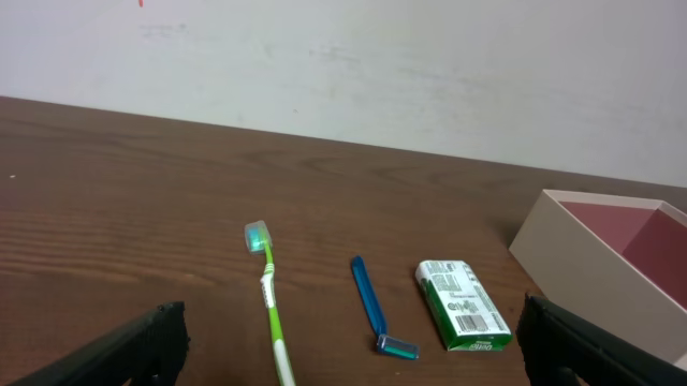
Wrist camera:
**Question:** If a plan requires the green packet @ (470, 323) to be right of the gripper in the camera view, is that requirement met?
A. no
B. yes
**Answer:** B

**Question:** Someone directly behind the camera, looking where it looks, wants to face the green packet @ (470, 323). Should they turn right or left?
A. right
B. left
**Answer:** A

